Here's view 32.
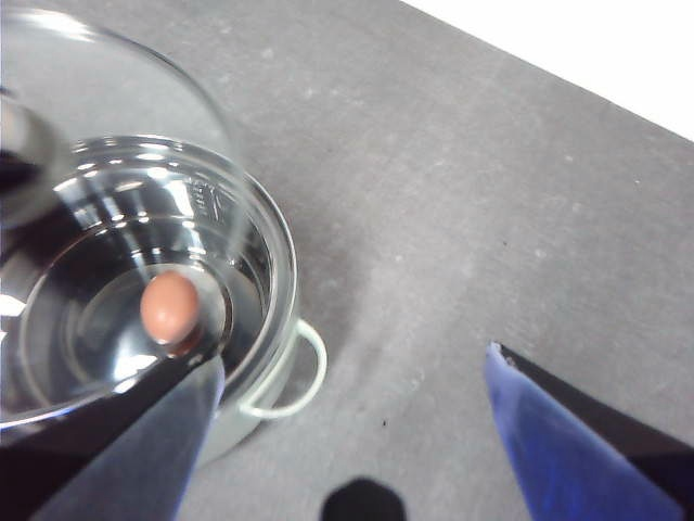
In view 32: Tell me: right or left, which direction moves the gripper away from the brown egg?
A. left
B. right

B

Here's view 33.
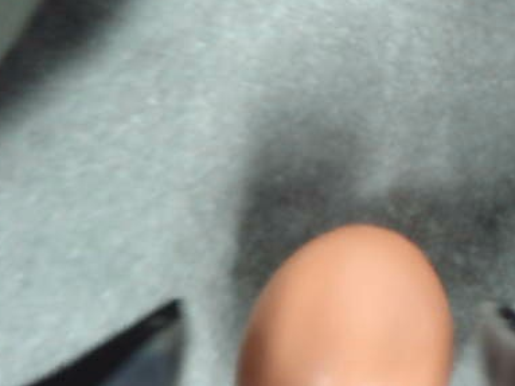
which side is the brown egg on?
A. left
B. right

B

